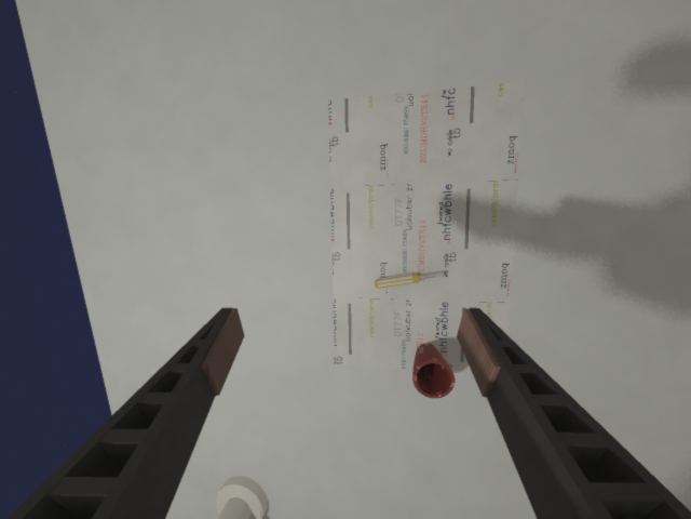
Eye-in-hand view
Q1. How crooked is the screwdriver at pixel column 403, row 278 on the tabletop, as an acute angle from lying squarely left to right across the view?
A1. roughly 11 degrees

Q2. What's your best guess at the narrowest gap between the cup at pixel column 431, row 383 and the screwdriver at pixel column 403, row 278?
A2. roughly 0.090 m

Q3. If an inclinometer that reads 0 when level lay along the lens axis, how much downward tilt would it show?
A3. roughly 77 degrees

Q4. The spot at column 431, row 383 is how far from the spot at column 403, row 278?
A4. roughly 0.143 m

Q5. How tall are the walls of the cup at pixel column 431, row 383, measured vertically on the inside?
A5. roughly 0.065 m

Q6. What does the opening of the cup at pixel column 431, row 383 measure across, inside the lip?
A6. roughly 0.042 m

